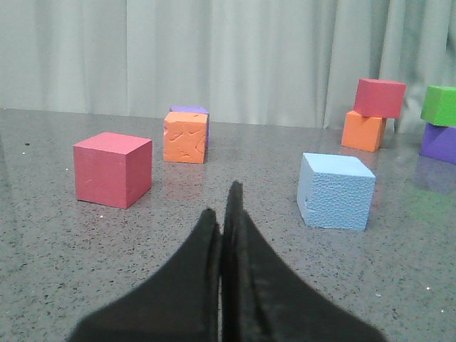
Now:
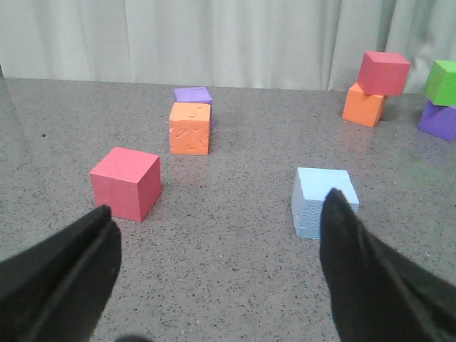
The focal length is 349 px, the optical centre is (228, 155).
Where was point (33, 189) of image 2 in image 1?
[5, 180]
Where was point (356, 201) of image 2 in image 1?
[372, 176]
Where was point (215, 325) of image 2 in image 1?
hidden
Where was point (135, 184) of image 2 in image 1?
[124, 155]
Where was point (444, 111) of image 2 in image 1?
[445, 132]
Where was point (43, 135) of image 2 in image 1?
[27, 144]
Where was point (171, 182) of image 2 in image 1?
[162, 181]
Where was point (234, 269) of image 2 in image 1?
hidden
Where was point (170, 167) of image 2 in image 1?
[162, 170]
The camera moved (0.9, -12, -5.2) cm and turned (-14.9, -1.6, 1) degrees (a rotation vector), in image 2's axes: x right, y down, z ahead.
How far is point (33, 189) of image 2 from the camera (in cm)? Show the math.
Same point in image 1: (5, 180)
Lens distortion: small
Corrected for the turn = (5, 180) rotated by (14.9, 1.6, -1) degrees = (15, 93)
Parallax in y = 93 - 189 = -96 px
Pixels from centre = 93 - 155 = -62 px
Depth = (focal length * move down - pixels from centre * move ahead) / parallax = (349 * (-12) - (-62) * (-5.2)) / (-96) = (-4188 - 322.4) / (-96) = -4510.4 / (-96) = 47.0 cm
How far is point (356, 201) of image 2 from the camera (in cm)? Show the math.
Same point in image 1: (372, 176)
Lens distortion: small
Corrected for the turn = (372, 176) rotated by (14.9, 1.6, -1) degrees = (386, 81)
Parallax in y = 81 - 201 = -120 px
Pixels from centre = 81 - 155 = -74 px
Depth = (focal length * move down - pixels from centre * move ahead) / parallax = (349 * (-12) - (-74) * (-5.2)) / (-120) = (-4188 - 384.8) / (-120) = -4572.8 / (-120) = 38.1 cm
